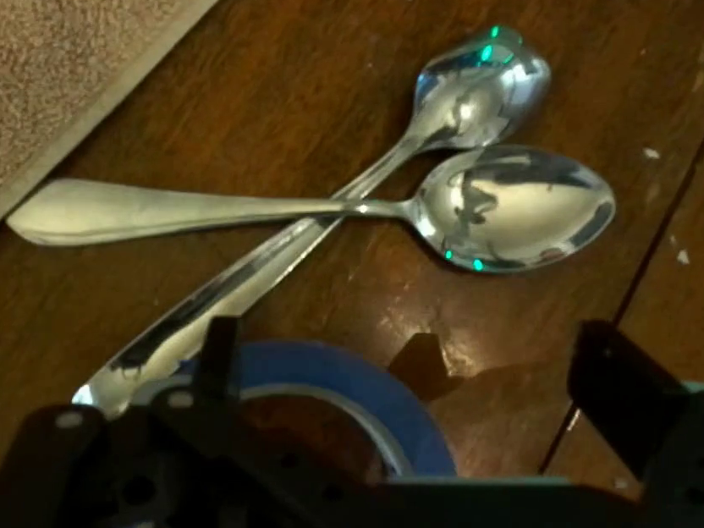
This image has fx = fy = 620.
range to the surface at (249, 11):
22.1 cm
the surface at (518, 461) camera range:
21.6 cm
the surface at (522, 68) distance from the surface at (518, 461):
13.7 cm
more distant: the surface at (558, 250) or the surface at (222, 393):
the surface at (558, 250)
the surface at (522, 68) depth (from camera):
23.0 cm
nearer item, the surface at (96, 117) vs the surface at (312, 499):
the surface at (312, 499)
